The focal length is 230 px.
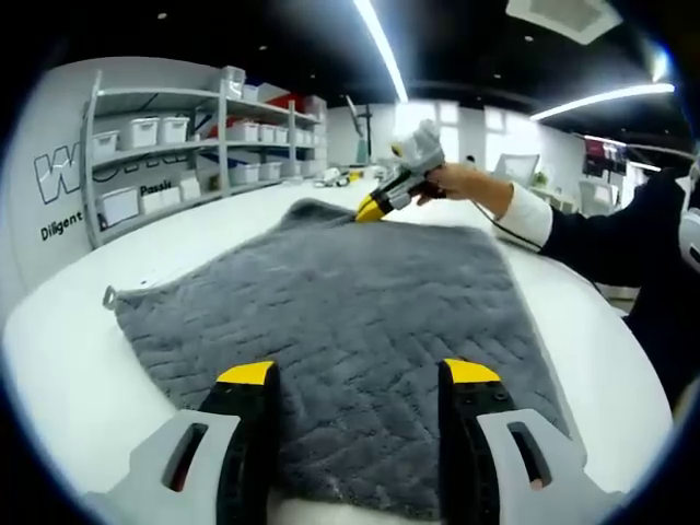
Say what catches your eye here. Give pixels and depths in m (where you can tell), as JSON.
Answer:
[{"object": "white table", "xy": [65, 372]}, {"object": "small loop tag", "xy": [111, 296]}, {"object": "grey textured towel", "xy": [340, 328], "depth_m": 0.155}]

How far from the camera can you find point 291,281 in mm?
213

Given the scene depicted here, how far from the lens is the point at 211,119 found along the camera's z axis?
7.247 ft

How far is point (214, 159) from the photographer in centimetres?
251.2

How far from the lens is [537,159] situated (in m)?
0.74

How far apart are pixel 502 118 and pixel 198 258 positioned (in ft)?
22.23

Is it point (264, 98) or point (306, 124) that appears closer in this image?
point (264, 98)

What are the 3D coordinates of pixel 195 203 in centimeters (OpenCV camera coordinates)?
(-182.4, -66.2, 214.9)

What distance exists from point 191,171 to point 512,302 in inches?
121.72

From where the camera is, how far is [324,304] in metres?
0.18

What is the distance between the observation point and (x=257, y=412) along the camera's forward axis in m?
0.07

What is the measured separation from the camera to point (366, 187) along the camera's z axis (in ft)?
3.38

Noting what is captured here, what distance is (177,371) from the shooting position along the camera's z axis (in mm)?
109

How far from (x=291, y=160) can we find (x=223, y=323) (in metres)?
3.68

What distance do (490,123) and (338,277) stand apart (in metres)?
6.56

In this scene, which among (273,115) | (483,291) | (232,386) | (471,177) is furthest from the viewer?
(273,115)

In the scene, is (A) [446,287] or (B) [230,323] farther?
(A) [446,287]

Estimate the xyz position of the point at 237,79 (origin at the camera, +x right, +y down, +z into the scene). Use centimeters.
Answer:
(-139.9, -219.2, 187.1)
